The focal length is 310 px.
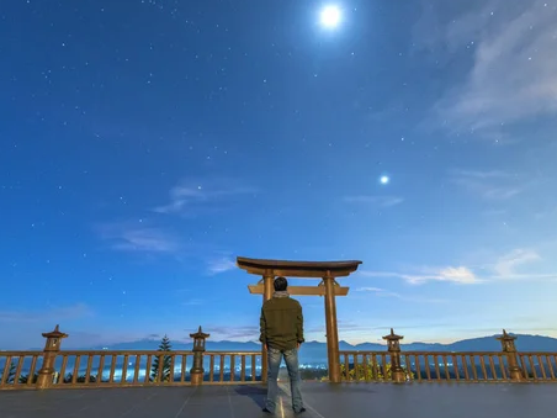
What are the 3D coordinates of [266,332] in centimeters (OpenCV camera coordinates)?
(-16, 183, 439)

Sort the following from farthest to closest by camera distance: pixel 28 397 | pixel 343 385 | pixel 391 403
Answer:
1. pixel 343 385
2. pixel 28 397
3. pixel 391 403

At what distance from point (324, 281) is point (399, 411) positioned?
517 centimetres

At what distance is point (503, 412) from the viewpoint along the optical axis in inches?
162

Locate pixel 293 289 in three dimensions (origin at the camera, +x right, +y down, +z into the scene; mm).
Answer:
(468, 2535, 9200)

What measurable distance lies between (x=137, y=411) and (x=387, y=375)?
7.61m

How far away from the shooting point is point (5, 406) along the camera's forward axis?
4783mm

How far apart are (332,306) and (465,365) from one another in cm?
397

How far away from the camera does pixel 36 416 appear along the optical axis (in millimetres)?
3994

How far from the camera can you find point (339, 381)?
27.3ft

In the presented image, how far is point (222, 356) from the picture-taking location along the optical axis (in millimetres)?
7827

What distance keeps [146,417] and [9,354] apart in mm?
6233

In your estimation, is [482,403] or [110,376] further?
[110,376]

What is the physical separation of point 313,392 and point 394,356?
4.04 metres

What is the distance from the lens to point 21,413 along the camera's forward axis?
416cm

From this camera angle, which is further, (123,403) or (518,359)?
(518,359)

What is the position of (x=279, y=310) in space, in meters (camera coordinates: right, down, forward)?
(0.01, 1.52, 4.41)

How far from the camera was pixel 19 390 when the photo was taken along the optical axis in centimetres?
696

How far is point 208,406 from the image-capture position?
4.59 m

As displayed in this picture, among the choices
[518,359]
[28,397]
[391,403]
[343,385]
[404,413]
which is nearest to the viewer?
[404,413]

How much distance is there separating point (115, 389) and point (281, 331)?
5.32 meters

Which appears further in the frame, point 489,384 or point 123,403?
point 489,384

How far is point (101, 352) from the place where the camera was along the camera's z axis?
7.90 metres
